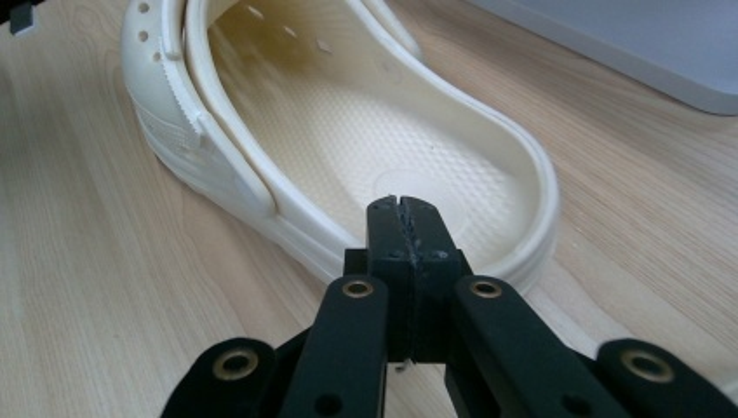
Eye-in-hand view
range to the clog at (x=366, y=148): 18 centimeters
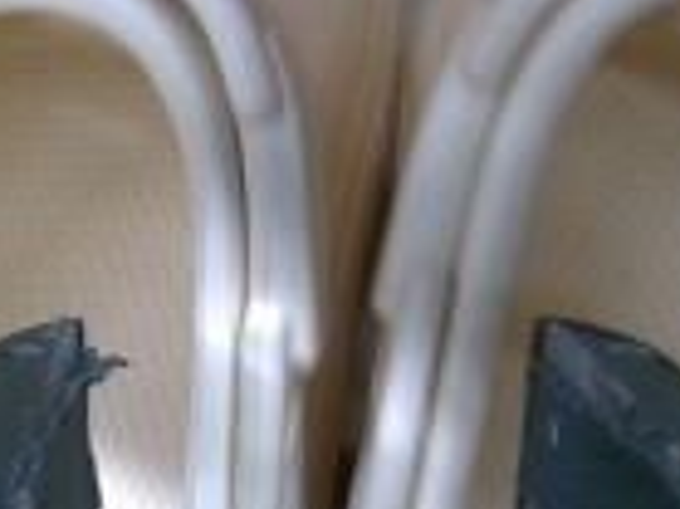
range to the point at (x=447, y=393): 11 centimeters
